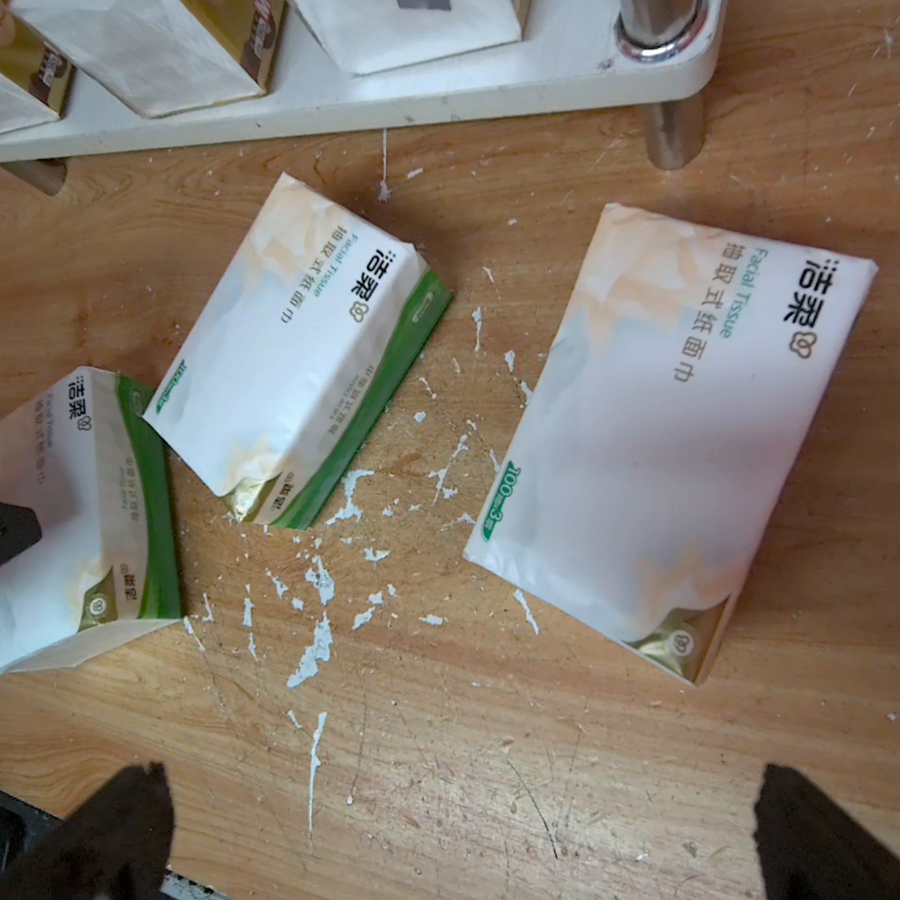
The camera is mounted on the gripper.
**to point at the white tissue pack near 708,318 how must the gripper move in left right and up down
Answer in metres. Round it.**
right 0.08, up 0.04

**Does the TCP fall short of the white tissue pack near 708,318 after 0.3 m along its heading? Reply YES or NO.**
NO

